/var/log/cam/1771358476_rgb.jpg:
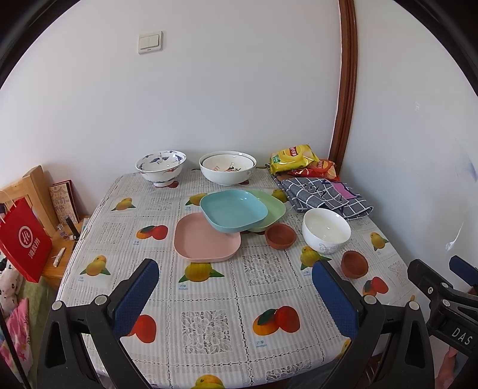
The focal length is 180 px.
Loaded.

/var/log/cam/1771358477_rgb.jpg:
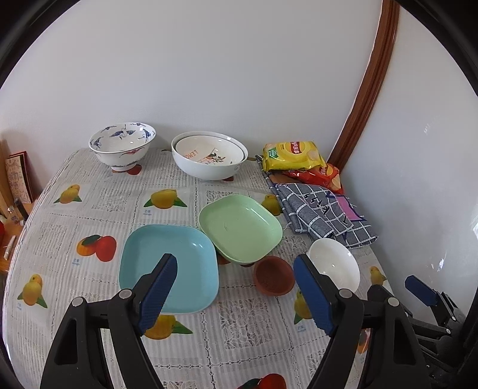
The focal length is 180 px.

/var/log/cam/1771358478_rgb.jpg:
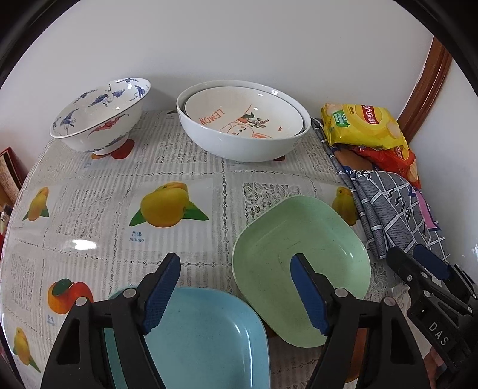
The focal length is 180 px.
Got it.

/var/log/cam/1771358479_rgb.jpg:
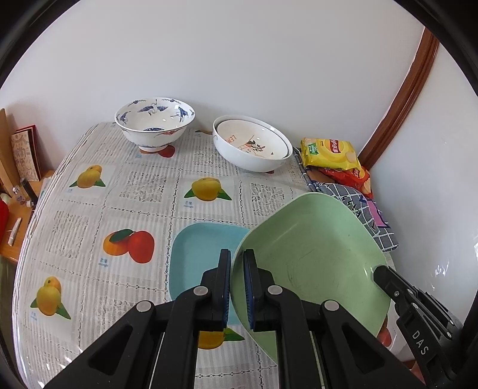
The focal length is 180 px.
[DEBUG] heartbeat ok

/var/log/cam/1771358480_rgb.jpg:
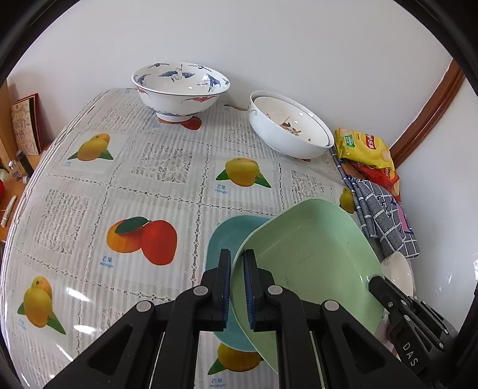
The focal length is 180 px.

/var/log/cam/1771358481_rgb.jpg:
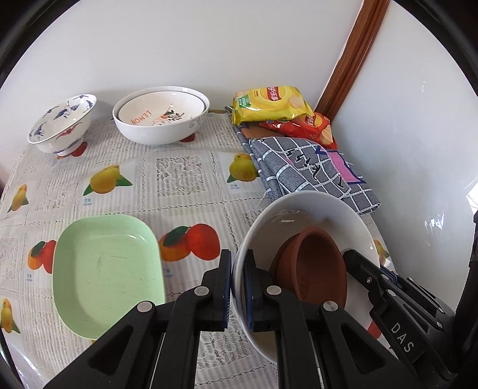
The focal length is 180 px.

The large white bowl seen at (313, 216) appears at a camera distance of 14 centimeters.
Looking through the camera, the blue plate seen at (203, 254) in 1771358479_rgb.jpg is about 26 centimeters away.
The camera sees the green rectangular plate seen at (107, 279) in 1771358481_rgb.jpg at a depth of 17 centimeters.
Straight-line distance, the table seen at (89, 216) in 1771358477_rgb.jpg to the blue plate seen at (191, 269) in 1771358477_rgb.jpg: 24 centimeters.
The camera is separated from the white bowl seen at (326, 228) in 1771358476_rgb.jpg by 42 centimeters.
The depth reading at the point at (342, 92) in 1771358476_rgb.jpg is 60 centimeters.
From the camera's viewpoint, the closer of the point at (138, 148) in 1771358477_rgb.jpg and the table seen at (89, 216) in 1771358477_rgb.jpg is the table seen at (89, 216) in 1771358477_rgb.jpg.
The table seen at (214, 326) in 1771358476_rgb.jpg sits 25 centimeters from the camera.
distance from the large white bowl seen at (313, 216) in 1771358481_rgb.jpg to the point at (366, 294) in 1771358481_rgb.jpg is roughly 8 centimeters
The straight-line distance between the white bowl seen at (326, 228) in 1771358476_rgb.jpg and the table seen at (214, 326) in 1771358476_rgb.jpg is 34 centimeters.
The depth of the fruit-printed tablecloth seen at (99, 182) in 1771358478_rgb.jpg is 20 centimeters.
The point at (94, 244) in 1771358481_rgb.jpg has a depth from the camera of 18 centimeters.
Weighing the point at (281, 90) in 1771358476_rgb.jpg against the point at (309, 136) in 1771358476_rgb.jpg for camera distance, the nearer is the point at (281, 90) in 1771358476_rgb.jpg.
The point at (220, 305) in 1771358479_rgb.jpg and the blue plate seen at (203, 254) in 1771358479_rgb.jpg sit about 19 centimeters from each other.
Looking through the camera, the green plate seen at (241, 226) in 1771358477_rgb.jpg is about 37 centimeters away.
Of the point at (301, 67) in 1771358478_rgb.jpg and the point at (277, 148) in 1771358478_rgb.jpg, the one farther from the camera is the point at (301, 67) in 1771358478_rgb.jpg.
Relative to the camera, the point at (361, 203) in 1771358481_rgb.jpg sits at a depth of 32 centimeters.
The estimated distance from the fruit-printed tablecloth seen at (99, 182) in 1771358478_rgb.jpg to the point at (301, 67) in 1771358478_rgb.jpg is 42 centimeters.
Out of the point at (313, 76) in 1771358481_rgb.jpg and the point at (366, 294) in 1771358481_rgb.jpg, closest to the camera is the point at (366, 294) in 1771358481_rgb.jpg.
